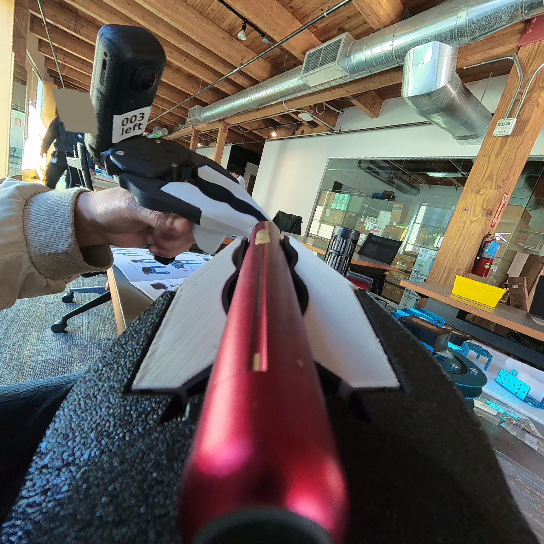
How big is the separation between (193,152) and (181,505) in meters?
0.275

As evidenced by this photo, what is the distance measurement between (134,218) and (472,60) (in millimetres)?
3529

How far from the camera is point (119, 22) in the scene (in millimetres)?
4020

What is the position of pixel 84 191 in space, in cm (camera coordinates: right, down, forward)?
(-19.4, -8.3, 25.7)

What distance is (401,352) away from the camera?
72mm

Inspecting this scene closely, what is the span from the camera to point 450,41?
2.201 meters

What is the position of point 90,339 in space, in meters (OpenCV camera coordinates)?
(-1.000, 0.369, 1.388)

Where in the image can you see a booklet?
(152, 266)

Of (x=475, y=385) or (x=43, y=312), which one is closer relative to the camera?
(x=475, y=385)

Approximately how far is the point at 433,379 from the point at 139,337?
8.1 cm

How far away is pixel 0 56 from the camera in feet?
9.839

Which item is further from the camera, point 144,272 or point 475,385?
point 144,272

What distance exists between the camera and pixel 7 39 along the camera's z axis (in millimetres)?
2986

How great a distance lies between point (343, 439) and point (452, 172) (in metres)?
5.390

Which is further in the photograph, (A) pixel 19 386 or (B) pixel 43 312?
(B) pixel 43 312

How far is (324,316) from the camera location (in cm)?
8.3

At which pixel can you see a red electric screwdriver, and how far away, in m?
[260,388], 0.045 m

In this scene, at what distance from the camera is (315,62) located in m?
3.157

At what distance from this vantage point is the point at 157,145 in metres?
0.239
